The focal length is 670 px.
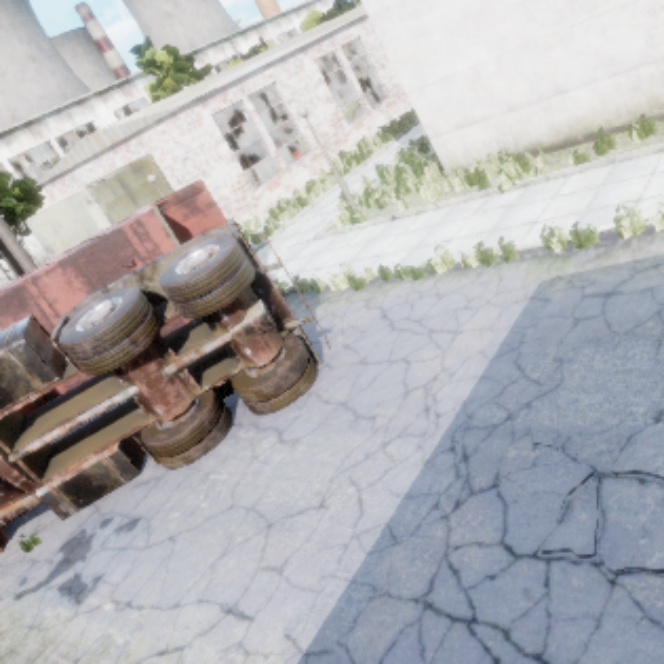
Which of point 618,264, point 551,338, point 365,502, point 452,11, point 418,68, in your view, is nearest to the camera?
point 365,502

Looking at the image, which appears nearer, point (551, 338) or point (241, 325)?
point (551, 338)

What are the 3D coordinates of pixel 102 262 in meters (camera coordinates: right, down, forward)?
(-5.03, -1.67, 15.64)

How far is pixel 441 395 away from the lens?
889 centimetres

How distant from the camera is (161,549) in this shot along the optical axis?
9.46 m

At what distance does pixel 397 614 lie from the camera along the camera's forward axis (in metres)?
6.36

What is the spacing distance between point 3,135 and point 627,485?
56.0m

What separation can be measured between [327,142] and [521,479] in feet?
76.3

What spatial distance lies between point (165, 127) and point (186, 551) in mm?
19250

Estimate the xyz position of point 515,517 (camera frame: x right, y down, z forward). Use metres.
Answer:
(1.74, 1.68, 6.46)

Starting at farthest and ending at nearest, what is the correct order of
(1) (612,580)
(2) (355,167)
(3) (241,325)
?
(2) (355,167) > (3) (241,325) > (1) (612,580)

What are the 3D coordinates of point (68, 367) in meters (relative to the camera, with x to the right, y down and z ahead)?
(-3.92, 0.43, 10.96)

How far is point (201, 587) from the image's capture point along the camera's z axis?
27.2 feet

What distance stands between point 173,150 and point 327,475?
19.6m

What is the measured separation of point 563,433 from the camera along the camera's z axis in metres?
7.00

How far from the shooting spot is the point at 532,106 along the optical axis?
47.9 ft

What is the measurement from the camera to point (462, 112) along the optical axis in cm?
1579

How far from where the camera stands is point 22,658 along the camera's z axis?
9.08 meters

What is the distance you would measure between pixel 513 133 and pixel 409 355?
784cm

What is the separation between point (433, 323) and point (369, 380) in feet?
4.66

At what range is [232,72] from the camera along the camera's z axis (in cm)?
2806

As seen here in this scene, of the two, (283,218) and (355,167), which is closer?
(283,218)

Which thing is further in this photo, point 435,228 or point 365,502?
point 435,228
